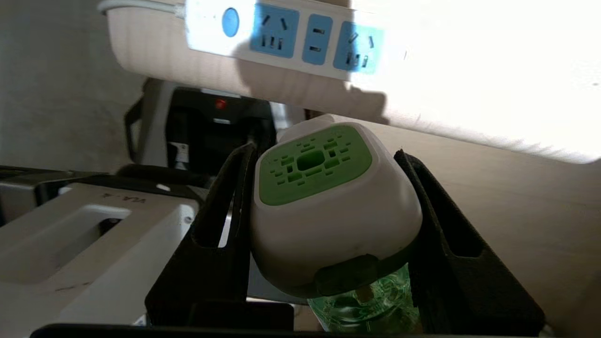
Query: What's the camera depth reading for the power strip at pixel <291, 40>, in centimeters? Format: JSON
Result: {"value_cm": 24}
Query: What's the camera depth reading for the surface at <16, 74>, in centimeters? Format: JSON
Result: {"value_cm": 109}
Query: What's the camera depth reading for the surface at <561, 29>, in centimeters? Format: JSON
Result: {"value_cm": 23}
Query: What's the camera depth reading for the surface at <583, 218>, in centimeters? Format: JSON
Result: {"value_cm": 109}
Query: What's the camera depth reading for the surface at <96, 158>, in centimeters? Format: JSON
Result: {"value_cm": 120}
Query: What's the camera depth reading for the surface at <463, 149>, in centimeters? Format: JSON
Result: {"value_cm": 102}
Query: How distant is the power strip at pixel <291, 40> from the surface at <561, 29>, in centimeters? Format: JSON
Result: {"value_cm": 21}
